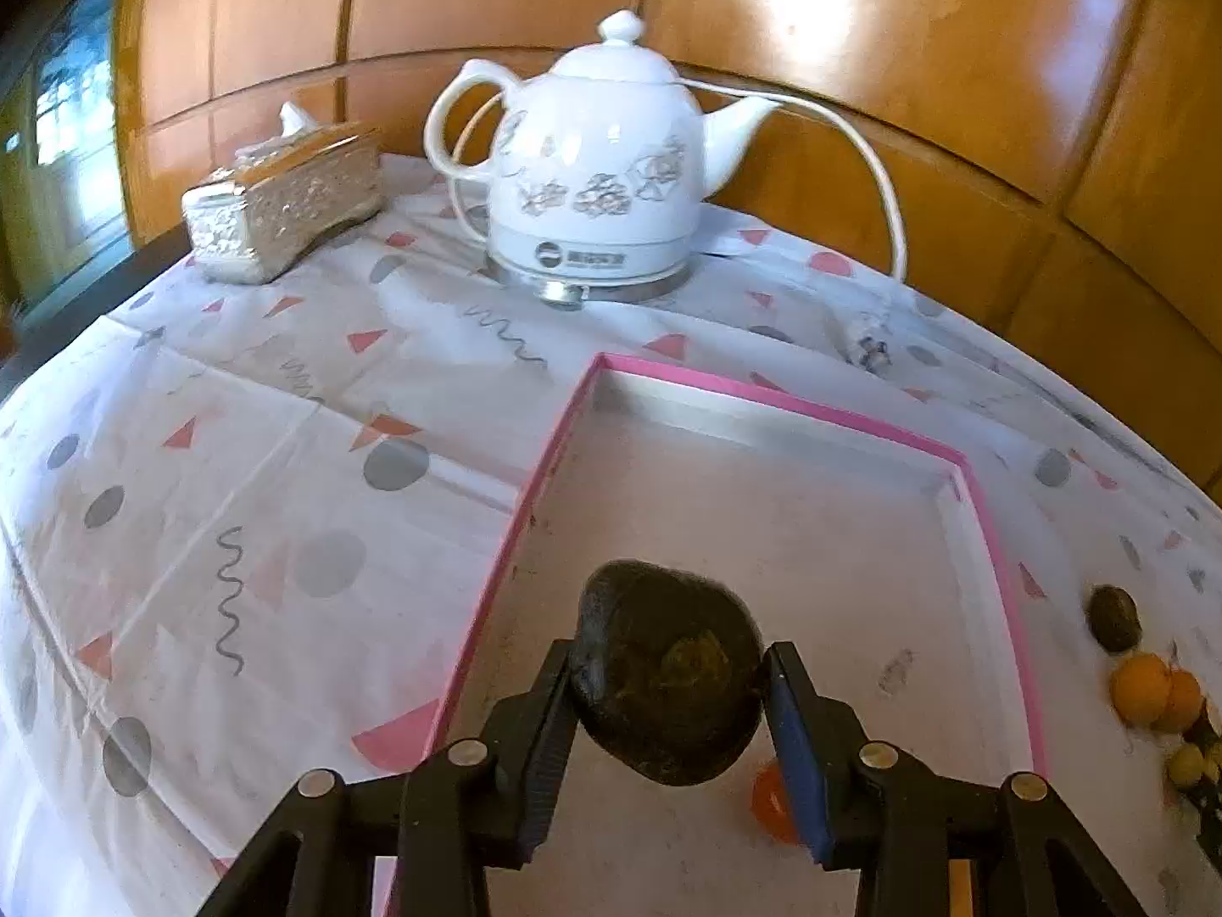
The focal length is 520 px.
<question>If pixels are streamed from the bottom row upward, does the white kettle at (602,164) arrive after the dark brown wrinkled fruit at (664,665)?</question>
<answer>Yes.</answer>
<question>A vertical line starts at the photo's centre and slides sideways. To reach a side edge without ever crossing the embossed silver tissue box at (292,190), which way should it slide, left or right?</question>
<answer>Right.</answer>
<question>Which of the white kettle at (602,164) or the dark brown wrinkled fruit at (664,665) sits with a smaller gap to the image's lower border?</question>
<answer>The dark brown wrinkled fruit.</answer>
